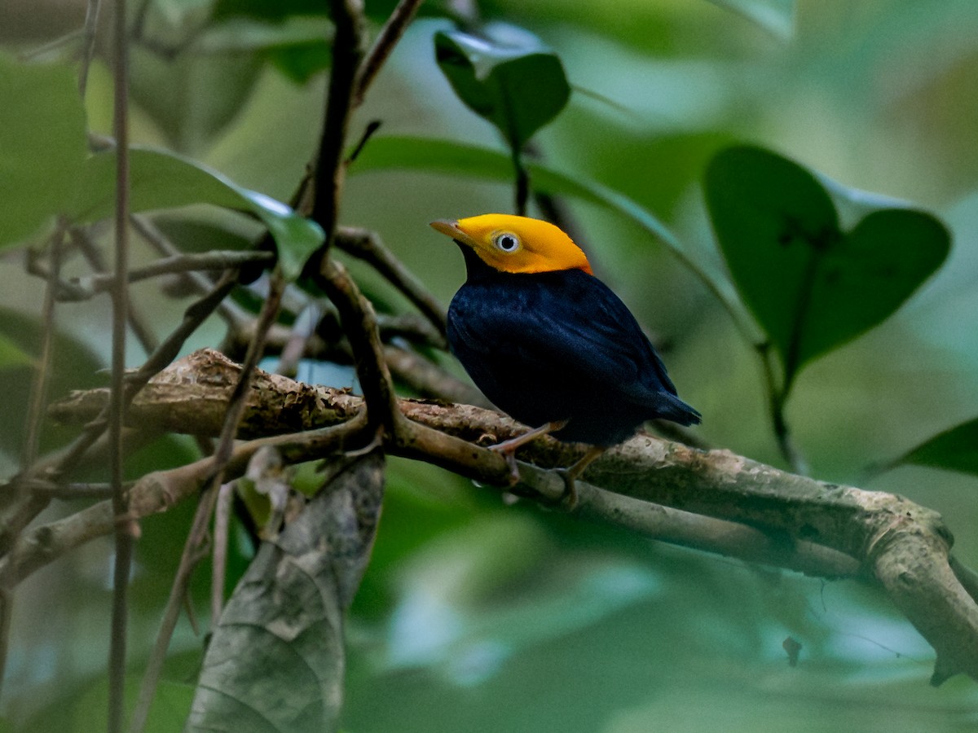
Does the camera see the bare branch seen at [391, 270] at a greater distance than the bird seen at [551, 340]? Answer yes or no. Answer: Yes.
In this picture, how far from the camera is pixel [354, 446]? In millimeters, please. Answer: Its depth is about 293mm.
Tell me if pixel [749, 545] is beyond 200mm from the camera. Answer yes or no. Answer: Yes.
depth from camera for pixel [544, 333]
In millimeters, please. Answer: Around 335mm.
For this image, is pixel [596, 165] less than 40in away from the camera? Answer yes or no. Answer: Yes.
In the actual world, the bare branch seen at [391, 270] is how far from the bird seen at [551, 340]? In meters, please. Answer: Best guess: 0.090m.
